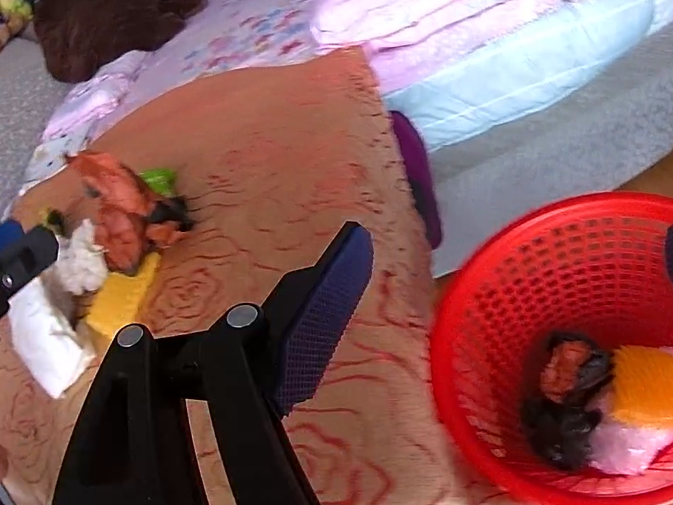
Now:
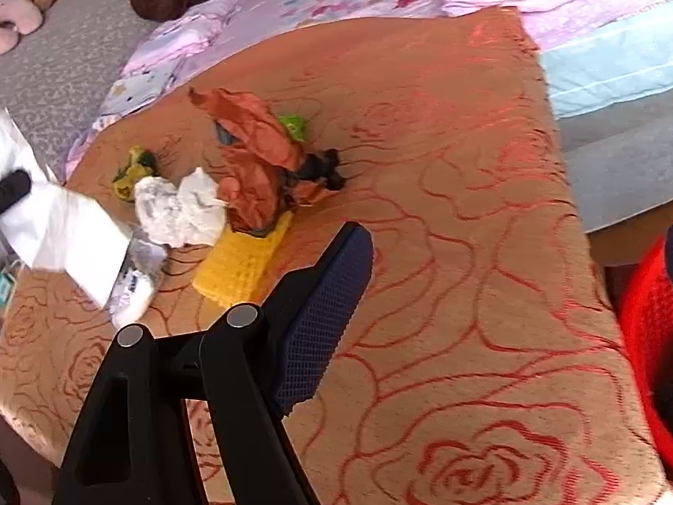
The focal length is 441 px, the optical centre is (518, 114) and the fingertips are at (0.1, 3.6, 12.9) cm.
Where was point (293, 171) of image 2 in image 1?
[147, 217]
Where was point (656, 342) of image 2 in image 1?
[508, 355]
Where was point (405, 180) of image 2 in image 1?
[243, 219]
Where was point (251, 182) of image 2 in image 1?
[117, 228]
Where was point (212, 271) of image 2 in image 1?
[101, 310]
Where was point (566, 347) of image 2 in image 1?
[351, 359]
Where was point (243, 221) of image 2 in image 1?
[115, 263]
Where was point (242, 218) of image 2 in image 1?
[114, 260]
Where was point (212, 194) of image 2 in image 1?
[93, 241]
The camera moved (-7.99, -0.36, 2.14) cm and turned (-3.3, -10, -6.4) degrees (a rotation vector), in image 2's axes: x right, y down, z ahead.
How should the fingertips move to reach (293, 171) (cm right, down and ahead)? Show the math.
Match in image 1: (147, 217)
Lens distortion: too large to triangulate
Depth ~ 22.1 cm
Right of the camera ~ -12.5 cm
Down from the camera ~ 3.2 cm
From the fingertips = (right, down, depth) - fingertips = (-12.5, 3.2, 22.1) - (0.1, 3.6, 12.9) = (-12.6, -0.4, 9.2) cm
Between the fingers? no
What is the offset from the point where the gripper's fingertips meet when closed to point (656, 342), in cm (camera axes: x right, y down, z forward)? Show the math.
Match in image 1: (508, 355)
Lens distortion: too large to triangulate
Depth ~ 29.0 cm
Right of the camera ~ 10.5 cm
Down from the camera ~ 17.3 cm
From the fingertips = (right, down, depth) - fingertips = (10.5, 17.3, 29.0) - (0.1, 3.6, 12.9) = (10.4, 13.7, 16.1) cm
Between the fingers? no
